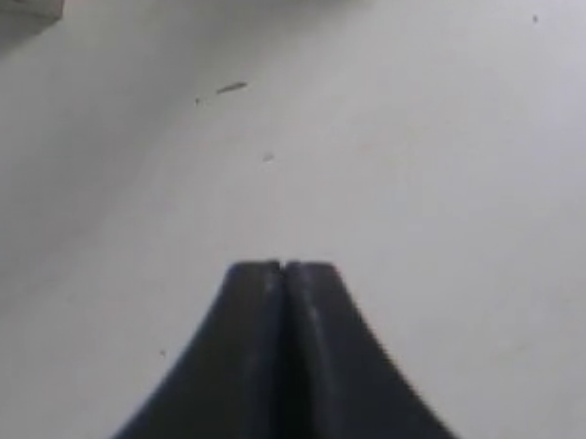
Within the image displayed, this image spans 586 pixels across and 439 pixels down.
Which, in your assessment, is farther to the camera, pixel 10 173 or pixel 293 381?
pixel 10 173

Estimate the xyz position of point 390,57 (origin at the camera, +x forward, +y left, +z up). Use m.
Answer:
(0.404, -0.043, 0.070)

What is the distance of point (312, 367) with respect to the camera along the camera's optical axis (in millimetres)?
93

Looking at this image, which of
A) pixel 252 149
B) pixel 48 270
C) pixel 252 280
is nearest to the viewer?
pixel 252 280

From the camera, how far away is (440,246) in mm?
395

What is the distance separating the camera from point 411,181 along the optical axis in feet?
1.30

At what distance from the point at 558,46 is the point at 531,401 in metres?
0.16

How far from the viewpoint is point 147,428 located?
82 mm

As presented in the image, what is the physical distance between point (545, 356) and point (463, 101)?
0.11 metres

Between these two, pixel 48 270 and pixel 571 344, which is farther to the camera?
pixel 571 344

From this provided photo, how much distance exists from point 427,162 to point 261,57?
0.08 m

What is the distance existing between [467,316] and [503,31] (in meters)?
0.13

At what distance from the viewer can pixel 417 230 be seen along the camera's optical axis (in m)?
0.39

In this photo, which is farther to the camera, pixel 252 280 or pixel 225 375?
pixel 252 280

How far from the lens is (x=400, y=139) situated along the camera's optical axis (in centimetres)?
39.8

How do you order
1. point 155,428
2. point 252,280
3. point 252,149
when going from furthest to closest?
point 252,149 → point 252,280 → point 155,428

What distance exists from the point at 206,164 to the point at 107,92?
1.92 inches

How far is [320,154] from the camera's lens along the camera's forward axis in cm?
38.8

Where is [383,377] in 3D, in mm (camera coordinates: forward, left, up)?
(91, -8, -15)

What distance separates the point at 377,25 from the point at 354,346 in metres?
0.33

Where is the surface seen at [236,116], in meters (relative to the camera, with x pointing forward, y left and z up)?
(0.381, 0.023, 0.042)

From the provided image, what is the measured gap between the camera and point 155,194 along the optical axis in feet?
1.20

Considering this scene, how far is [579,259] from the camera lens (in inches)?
16.19
